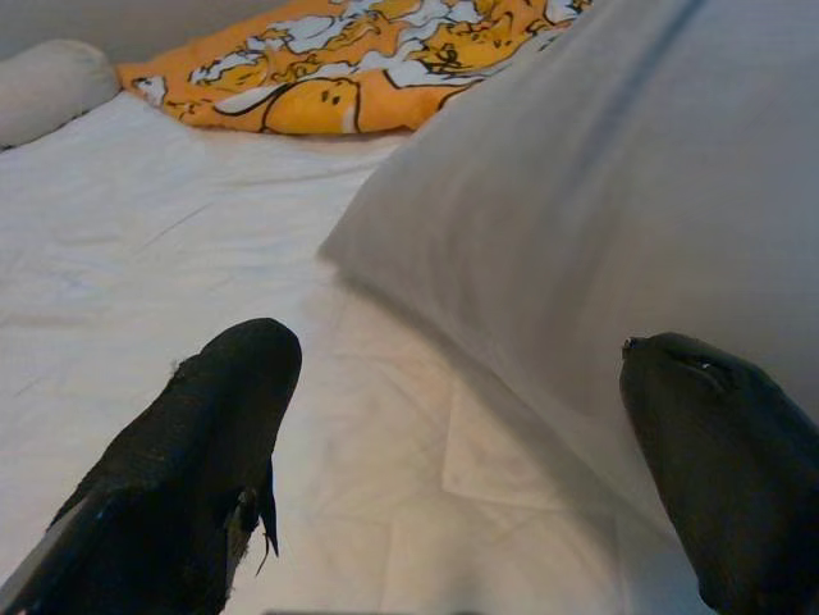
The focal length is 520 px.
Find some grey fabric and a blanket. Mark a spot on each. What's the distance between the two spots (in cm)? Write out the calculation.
Grey fabric: pixel (58, 80), depth ~ 89.6 cm
Blanket: pixel (311, 67), depth ~ 80.0 cm
Gap across the image ~ 46.0 cm
Depth gap = 89.6 - 80.0 = 9.6 cm
Straight-line distance = sqrt(gap across the image**2 + depth gap**2) = sqrt(46.0**2 + 9.6**2) = 47.0 cm
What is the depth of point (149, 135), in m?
0.786
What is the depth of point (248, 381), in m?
0.079
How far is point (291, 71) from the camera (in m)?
0.812
